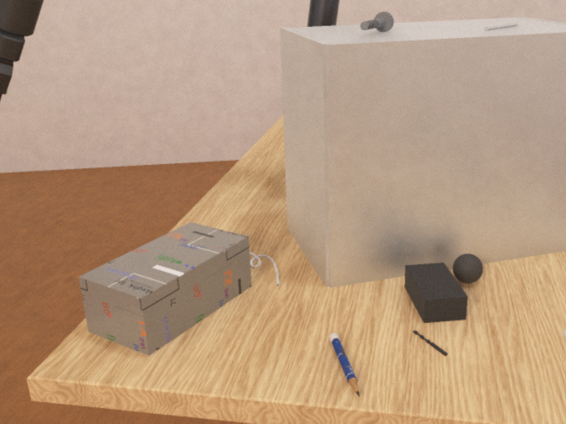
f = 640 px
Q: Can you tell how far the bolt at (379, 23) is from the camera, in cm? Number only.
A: 75.1
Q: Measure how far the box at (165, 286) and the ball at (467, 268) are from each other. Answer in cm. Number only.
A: 35.2
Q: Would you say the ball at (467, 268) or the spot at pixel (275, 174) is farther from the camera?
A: spot at pixel (275, 174)
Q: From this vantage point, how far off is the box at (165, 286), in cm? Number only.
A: 65.7
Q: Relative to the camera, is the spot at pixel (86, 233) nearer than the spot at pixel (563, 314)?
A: no
